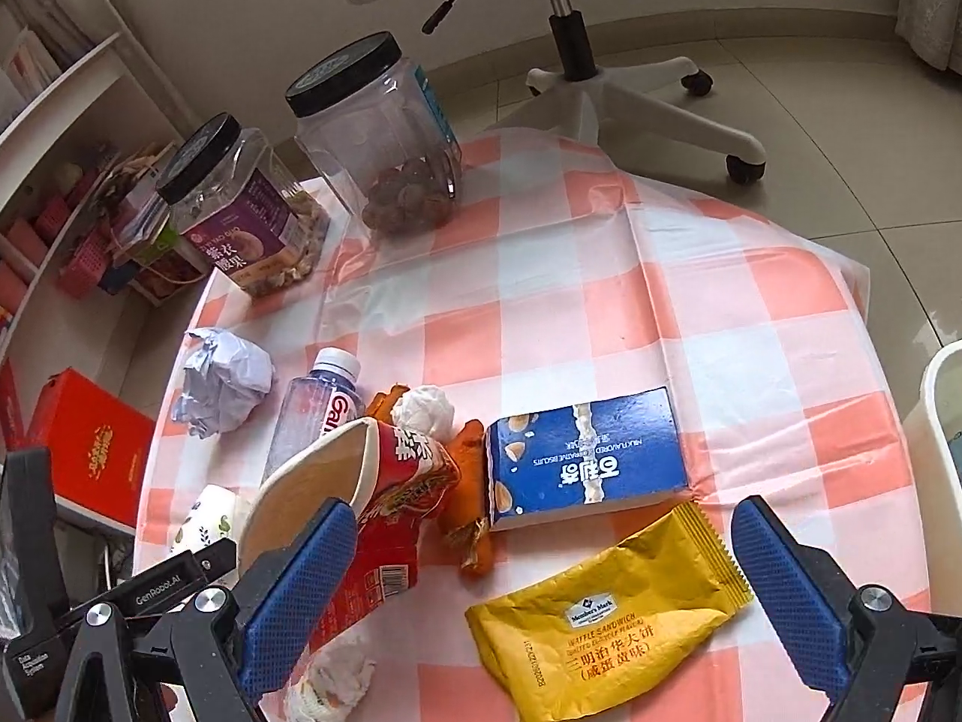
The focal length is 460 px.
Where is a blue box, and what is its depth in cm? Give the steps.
Position in the image: (606, 455)
Edges: (489, 477), (678, 441)
Apparent size = sqrt((678 - 489)^2 + (477 - 441)^2) = 192 px
Actual size ≈ 9.4 cm
Depth = focal length * actual size / apparent size = 460 * 9.4 / 192 = 22.5 cm
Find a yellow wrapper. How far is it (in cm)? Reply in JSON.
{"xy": [573, 645], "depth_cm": 18.8}
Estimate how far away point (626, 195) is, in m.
0.31
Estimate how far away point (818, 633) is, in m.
0.07
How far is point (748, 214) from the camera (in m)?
0.32
